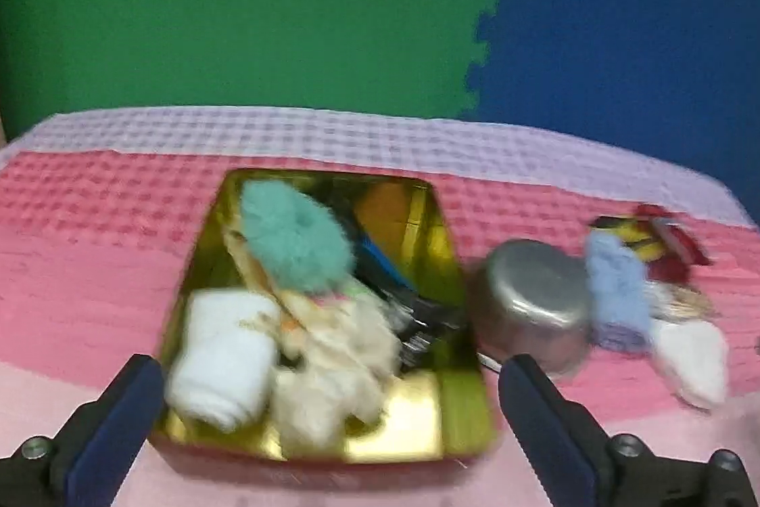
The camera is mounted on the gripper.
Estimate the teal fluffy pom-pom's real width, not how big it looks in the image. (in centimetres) Approx. 9.2 cm
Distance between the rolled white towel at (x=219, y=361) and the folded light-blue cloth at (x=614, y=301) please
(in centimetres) Approx. 28.2 cm
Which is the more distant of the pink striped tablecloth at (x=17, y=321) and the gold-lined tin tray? The pink striped tablecloth
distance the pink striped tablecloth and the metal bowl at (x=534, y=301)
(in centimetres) Approx. 37.8 cm
